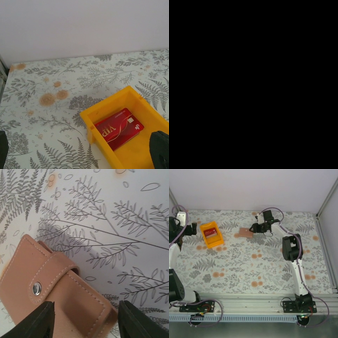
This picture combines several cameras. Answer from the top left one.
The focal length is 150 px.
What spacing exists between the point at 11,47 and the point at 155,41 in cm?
43.7

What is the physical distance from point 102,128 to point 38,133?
0.461ft

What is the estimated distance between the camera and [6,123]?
346 millimetres

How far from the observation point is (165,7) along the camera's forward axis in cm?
39.9

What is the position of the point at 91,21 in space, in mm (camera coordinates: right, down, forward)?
(19, -167, 405)

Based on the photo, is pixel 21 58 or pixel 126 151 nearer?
pixel 126 151

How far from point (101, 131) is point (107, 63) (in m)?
0.233

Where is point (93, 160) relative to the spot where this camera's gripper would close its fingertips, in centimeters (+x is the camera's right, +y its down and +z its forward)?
(2.1, 11.3, 20.3)

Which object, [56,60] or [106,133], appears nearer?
[106,133]

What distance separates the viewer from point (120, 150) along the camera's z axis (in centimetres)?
30.6

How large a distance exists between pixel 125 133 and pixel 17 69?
35.7cm

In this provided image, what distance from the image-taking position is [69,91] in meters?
0.402

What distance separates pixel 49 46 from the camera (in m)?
0.448

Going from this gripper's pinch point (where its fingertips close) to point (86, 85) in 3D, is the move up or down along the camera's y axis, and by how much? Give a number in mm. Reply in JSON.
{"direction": "up", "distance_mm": 31}

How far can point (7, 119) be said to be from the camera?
1.156 feet

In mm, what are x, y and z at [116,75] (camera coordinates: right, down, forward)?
(90, -26, 437)

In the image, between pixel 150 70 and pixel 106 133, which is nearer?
pixel 106 133

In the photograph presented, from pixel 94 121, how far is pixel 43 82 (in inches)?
7.70

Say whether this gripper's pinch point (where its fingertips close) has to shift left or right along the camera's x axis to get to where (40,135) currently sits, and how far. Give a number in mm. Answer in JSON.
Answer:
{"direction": "left", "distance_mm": 93}

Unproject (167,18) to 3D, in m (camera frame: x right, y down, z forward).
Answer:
(0.225, -0.180, 0.425)

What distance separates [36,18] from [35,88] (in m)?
0.181

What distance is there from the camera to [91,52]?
1.587ft

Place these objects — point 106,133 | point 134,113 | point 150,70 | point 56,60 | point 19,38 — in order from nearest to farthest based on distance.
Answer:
1. point 106,133
2. point 134,113
3. point 19,38
4. point 150,70
5. point 56,60

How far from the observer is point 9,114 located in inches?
14.19

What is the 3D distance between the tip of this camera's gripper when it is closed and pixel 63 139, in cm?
24.6

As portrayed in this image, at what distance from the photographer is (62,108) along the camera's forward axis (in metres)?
0.370

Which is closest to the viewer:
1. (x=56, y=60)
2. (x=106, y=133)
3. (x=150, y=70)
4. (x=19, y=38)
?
(x=106, y=133)
